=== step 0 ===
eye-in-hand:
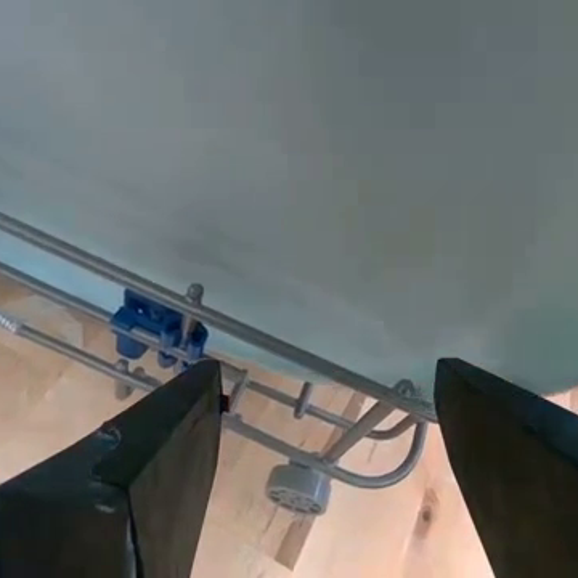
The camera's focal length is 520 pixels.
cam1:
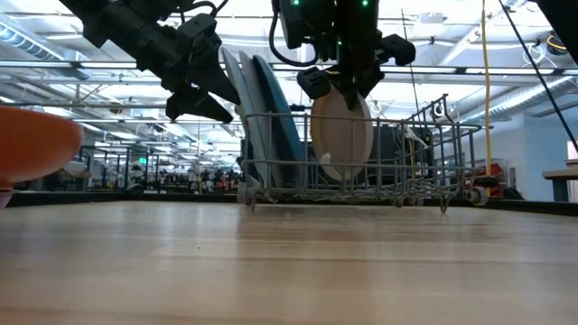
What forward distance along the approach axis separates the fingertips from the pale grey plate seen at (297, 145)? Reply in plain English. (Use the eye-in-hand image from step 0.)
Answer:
Around 6mm to go.
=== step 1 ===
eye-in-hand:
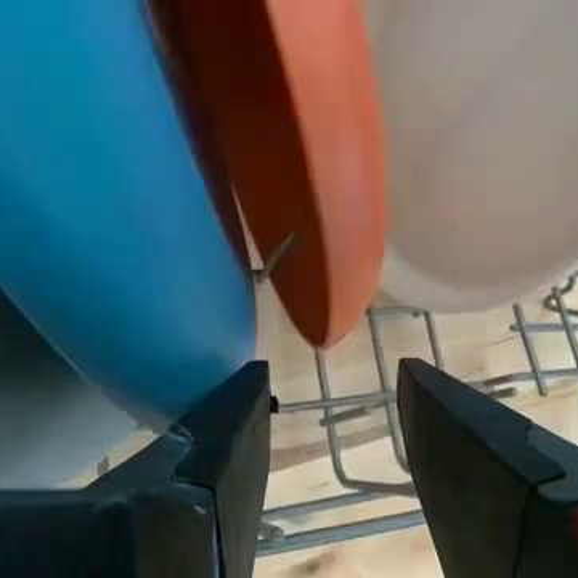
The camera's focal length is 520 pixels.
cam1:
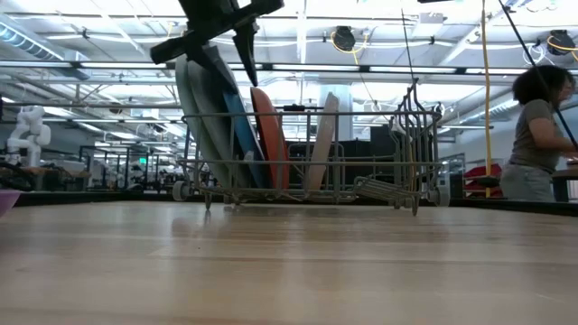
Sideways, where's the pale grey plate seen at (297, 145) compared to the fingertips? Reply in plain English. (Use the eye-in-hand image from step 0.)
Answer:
Just about 8mm to the left.
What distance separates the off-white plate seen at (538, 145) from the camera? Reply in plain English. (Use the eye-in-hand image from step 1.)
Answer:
Depth: 207mm.
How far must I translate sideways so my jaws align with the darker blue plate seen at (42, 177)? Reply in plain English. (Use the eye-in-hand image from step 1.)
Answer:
Should be 42mm to the left.
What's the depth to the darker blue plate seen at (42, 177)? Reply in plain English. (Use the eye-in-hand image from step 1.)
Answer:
The darker blue plate seen at (42, 177) sits about 69mm away.
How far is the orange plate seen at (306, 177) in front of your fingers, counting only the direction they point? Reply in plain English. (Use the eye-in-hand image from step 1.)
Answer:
Roughly 21mm.
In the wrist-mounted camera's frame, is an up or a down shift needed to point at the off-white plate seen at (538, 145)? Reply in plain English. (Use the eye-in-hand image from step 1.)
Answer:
Move the hand up.
